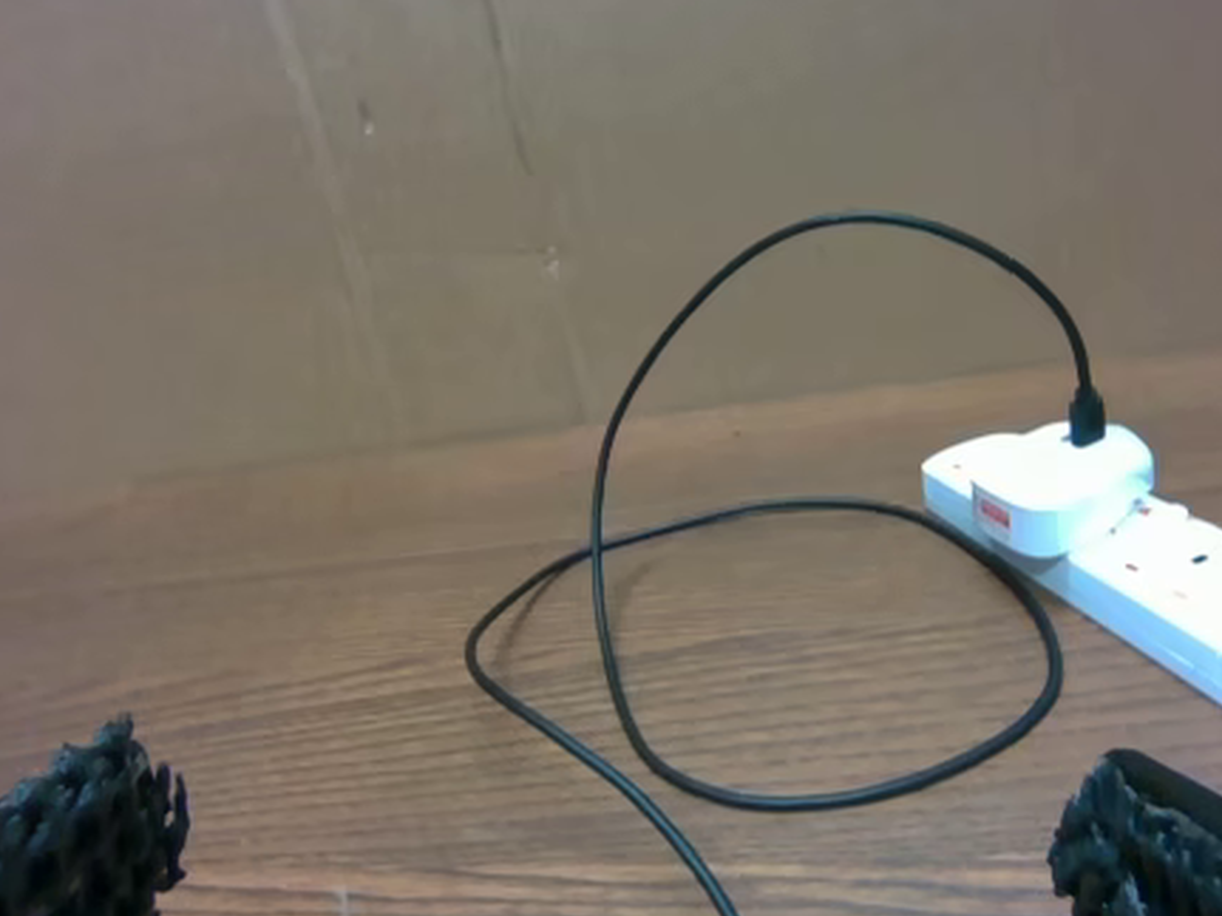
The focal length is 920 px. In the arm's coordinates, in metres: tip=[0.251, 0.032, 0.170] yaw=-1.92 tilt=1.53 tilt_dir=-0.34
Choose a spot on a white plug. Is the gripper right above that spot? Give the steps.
White plug: pixel (1033, 489)
Where the gripper would land: below the picture
Error right in the picture ≈ 0.133 m
Error up in the picture ≈ 0.257 m
Picture right, in the arm's axes = (cos(yaw), sin(yaw)) = (cos(-1.92), sin(-1.92)) = (-0.342, -0.940)
Picture up, in the arm's axes = (-sin(yaw), cos(yaw)) = (0.940, -0.342)
Move = error right · picture right + error up · picture up = 0.133 · (-0.342, -0.940) + 0.257 · (0.940, -0.342) = (0.196, -0.213) m
Target = tip + move = (0.251, 0.032) + (0.196, -0.213) = (0.447, -0.181) m
Distance to move = √(0.196² + (-0.213)²) = 0.289 m
Lined up (within 0.02 m)? 0.289 ≥ 0.02, so no
